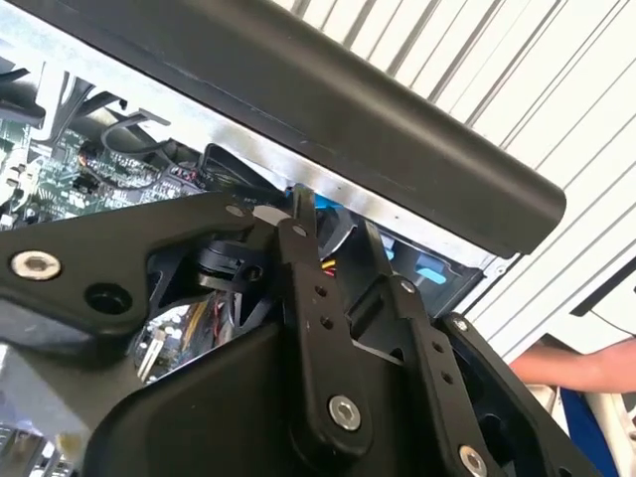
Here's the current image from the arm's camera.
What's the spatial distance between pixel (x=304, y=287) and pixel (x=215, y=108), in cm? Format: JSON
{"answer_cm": 7.8}
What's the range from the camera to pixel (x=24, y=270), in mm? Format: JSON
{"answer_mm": 61}
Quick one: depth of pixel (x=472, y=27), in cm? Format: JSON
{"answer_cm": 27.9}
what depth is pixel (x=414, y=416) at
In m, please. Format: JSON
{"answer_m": 0.078}
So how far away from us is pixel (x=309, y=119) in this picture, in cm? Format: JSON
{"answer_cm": 13.8}
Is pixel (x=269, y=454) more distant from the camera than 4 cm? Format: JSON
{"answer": true}
